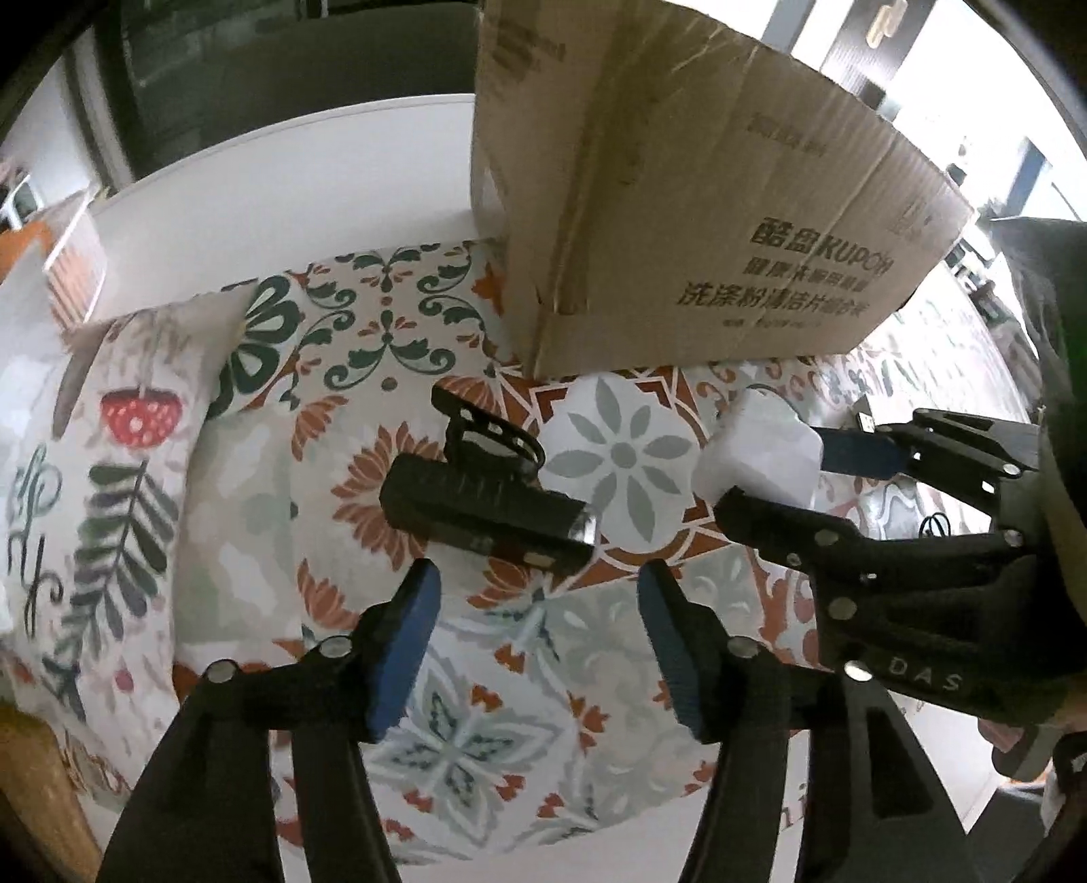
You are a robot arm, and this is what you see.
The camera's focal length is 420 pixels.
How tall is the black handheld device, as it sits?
3.0 cm
